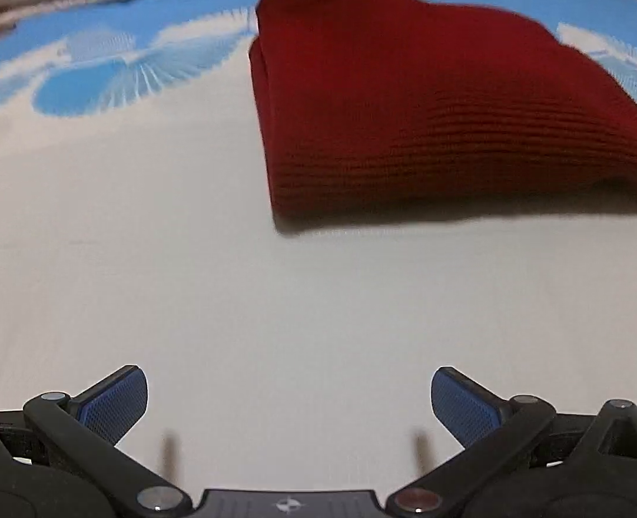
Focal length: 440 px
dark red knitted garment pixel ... (446,107)
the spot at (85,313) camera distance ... 23.1 cm
